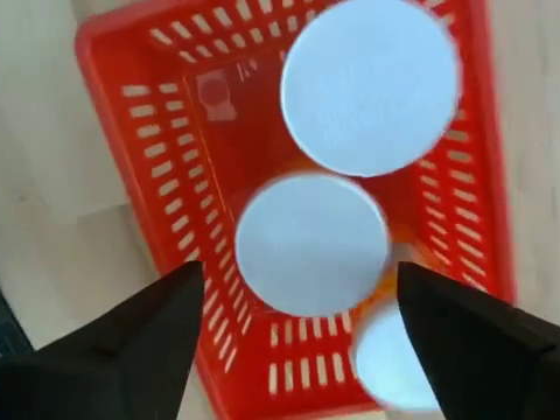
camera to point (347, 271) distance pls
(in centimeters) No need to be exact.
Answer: Roughly 11 centimeters.
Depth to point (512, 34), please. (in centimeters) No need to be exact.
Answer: Approximately 15 centimeters.
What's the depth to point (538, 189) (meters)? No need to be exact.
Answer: It's 0.17 meters away.
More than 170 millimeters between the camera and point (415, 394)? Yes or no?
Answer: No.
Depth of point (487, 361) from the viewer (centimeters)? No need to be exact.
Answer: Roughly 7 centimeters.
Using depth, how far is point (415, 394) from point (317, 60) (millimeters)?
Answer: 95 millimeters or so.
